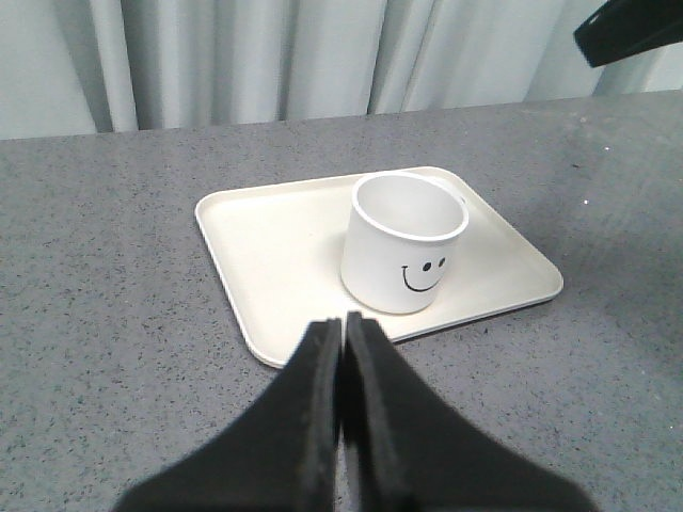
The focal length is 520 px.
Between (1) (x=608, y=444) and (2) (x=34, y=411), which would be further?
(1) (x=608, y=444)

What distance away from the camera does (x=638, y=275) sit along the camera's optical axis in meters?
0.532

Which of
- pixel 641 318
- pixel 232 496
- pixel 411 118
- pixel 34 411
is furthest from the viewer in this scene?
pixel 411 118

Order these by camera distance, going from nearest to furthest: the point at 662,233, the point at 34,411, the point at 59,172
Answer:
the point at 34,411
the point at 59,172
the point at 662,233

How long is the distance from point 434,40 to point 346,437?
68.5cm

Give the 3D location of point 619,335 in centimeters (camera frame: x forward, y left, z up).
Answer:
(45.8, -24.0, -8.9)

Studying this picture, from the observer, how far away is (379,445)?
0.071m

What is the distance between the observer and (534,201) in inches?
24.30

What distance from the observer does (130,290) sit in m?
0.411

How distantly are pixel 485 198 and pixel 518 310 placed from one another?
0.589 feet

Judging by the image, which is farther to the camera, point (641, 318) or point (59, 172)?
point (59, 172)

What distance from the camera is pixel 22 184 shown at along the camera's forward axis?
0.493m

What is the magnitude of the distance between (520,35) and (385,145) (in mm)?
298

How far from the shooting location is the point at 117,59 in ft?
1.823

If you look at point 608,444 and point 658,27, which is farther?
point 608,444

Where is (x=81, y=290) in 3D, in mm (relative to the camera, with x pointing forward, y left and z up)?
(404, 200, -45)

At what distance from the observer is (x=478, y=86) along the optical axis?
816 mm

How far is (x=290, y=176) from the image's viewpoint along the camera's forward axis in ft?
1.900

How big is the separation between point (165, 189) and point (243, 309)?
18.3cm

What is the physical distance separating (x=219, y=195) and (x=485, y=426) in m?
0.311

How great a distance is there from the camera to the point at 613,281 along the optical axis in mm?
519

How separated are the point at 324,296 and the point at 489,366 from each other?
141mm

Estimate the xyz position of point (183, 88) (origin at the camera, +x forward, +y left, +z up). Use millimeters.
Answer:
(616, 187, 169)
